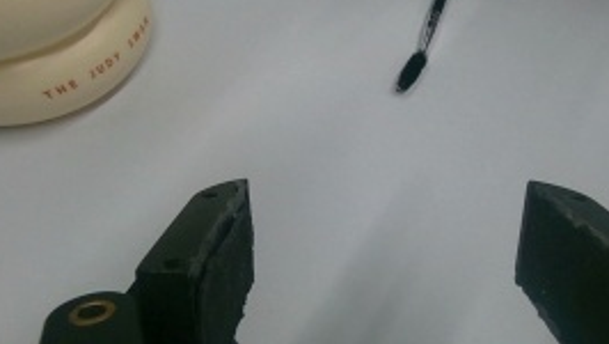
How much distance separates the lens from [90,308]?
7.1cm

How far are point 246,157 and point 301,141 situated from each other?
0.93 inches

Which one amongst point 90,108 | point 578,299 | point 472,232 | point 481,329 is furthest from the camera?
point 90,108

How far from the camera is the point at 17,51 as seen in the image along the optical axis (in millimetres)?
177

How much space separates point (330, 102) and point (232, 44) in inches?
2.21

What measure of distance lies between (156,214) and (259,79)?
0.252 ft

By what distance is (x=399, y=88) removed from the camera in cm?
22.5

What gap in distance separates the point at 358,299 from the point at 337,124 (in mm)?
77

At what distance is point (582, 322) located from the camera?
0.08m

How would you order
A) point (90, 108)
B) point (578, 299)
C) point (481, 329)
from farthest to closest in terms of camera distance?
point (90, 108) → point (481, 329) → point (578, 299)

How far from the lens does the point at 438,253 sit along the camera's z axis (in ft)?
0.59

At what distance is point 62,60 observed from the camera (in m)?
0.19

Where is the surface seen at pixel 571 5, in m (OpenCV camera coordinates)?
(0.146, -0.091, 0.262)

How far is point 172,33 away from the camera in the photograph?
23.9 cm

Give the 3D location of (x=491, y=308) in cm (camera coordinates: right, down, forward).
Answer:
(6.6, 4.8, 17.0)

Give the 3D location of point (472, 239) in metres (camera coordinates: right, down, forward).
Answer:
(0.064, 0.026, 0.185)

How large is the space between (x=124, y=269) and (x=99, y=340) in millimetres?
118

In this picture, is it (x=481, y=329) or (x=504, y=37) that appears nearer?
(x=481, y=329)

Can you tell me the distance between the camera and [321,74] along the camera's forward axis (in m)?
0.23

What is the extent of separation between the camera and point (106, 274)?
0.574ft

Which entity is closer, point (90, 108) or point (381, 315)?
point (381, 315)

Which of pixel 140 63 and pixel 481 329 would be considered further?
pixel 140 63

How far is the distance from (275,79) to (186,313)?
0.17 m
